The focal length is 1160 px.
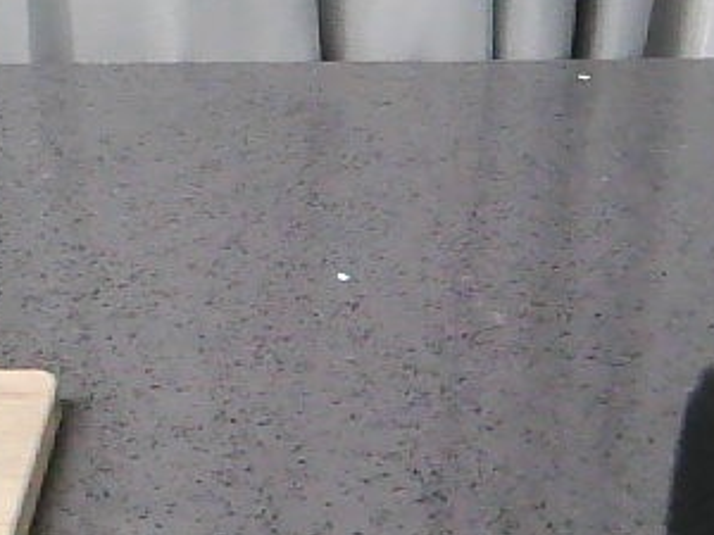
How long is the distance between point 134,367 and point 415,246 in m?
0.149

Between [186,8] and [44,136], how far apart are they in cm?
13.1

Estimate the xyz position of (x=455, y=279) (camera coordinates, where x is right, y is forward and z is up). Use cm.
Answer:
(4.4, 52.5, -0.5)

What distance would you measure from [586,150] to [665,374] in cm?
19.0

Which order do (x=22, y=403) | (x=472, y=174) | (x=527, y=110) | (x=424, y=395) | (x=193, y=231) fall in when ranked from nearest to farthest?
(x=22, y=403), (x=424, y=395), (x=193, y=231), (x=472, y=174), (x=527, y=110)

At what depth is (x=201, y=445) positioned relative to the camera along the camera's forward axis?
1.415 ft

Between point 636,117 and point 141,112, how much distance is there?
0.283 m

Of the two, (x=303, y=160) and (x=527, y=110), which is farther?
(x=527, y=110)

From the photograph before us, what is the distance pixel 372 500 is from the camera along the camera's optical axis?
411 millimetres

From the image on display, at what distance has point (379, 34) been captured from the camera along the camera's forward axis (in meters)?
0.731

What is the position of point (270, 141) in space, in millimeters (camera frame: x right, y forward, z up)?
(-48, 634, 69)

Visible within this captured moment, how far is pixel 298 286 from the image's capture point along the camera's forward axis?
51.7 centimetres

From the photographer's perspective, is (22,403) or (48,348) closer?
(22,403)

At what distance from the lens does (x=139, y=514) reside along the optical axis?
15.86 inches

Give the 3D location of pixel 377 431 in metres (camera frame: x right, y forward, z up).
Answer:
(0.007, 0.440, -0.060)

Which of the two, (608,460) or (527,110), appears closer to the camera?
(608,460)

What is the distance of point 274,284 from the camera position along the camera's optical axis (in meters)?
0.518

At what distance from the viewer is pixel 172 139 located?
63.1cm

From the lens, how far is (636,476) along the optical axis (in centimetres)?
42.5

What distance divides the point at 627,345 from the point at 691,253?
0.277ft

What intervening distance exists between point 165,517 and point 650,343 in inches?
8.33

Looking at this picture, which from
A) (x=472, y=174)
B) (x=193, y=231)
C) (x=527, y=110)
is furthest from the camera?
(x=527, y=110)

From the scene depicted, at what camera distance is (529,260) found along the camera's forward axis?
54.0cm
